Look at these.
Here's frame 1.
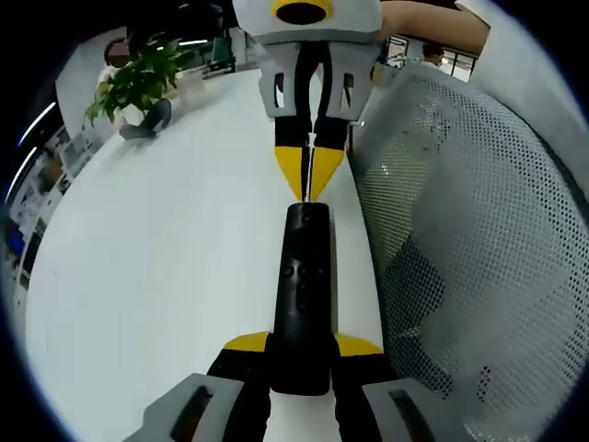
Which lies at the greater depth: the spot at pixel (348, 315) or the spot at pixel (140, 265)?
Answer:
The spot at pixel (140, 265)
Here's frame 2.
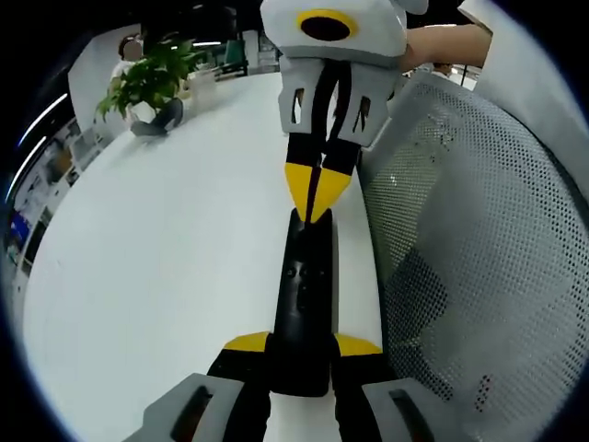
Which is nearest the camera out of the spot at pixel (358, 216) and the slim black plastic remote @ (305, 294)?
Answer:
The slim black plastic remote @ (305, 294)
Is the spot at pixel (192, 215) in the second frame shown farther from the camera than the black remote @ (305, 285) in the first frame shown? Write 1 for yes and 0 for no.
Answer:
1
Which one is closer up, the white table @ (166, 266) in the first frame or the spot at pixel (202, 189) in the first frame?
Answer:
The white table @ (166, 266) in the first frame
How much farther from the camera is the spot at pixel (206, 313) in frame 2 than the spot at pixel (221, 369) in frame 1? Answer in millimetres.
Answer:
72 mm
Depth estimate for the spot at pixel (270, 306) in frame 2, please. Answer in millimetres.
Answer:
141 mm
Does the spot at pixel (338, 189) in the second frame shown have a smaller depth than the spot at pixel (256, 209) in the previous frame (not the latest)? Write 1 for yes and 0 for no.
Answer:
1
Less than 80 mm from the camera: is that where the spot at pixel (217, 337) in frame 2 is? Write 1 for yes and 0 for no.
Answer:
0
